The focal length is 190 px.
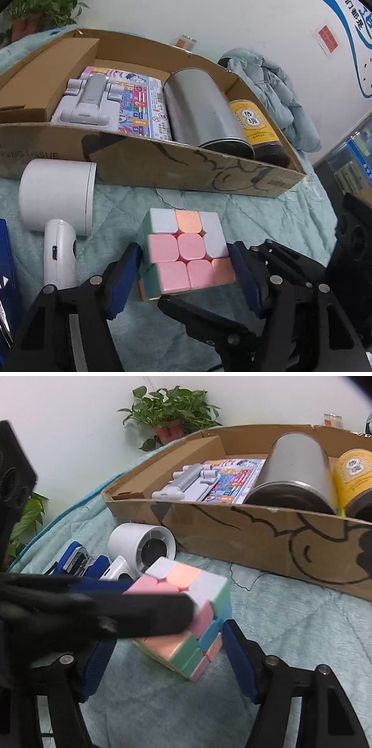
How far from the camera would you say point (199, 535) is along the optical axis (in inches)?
6.82

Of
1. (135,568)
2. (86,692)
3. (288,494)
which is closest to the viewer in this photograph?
(86,692)

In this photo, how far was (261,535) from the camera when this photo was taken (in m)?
0.135

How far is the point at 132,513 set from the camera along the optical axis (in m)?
0.216

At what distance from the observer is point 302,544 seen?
118mm

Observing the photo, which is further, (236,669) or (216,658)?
(216,658)

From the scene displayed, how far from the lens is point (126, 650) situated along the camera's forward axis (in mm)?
146

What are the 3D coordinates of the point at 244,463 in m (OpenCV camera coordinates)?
(0.092, -0.150, 0.260)

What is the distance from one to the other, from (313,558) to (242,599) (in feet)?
0.213

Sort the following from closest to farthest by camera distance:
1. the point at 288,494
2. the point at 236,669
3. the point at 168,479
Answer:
1. the point at 236,669
2. the point at 288,494
3. the point at 168,479

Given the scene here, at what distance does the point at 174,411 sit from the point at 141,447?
0.314 metres

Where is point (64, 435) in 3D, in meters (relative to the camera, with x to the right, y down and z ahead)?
(-0.528, -0.577, 0.595)

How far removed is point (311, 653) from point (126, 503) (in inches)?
9.00

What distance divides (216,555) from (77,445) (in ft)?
2.924

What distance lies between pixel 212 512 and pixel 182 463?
0.179 meters

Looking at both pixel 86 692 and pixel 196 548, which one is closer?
pixel 86 692

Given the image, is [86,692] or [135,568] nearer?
[86,692]

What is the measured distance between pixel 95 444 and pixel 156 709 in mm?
1015

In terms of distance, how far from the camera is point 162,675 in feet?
0.399

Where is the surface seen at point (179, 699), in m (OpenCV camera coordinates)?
(-0.002, 0.091, 0.105)

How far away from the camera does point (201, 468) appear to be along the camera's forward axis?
0.246 m

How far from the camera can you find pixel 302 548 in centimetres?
11.9

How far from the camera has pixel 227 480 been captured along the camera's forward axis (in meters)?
0.233
